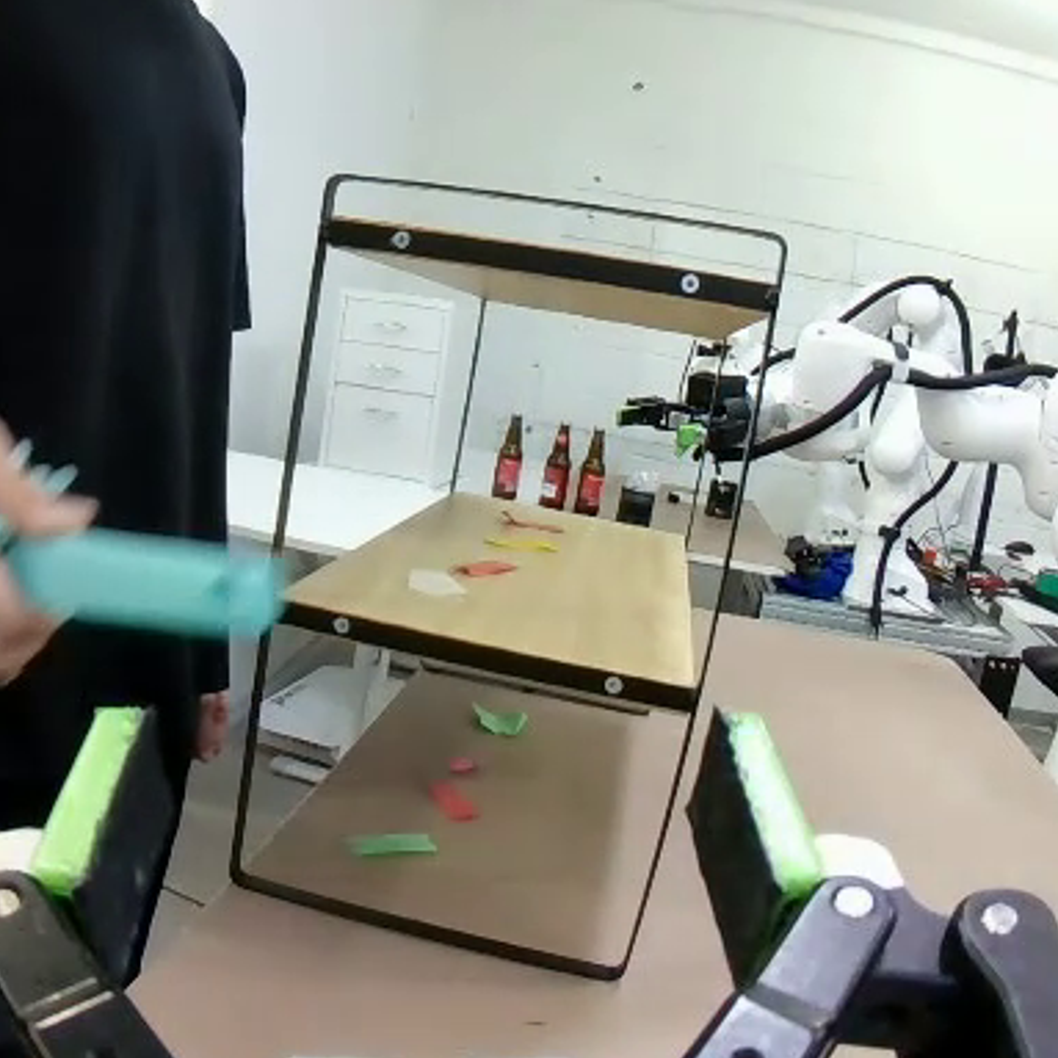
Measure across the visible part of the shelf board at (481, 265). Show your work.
Real span ≈ 19.8 cm
Edge pixels: (327, 239), (765, 314)
Span in pixels = sqrt((765 - 327)^2 + (314 - 239)^2) = 444 px
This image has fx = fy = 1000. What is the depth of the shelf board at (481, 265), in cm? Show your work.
Depth = focal length * real span / span in pixels = 1000 * 19.8 / 444 = 44.6 cm
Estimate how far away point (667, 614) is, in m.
0.545
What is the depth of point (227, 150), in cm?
72.6
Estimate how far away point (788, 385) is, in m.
1.249
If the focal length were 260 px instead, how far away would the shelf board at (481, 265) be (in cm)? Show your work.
Depth = focal length * real span / span in pixels = 260 * 19.8 / 444 = 11.6 cm
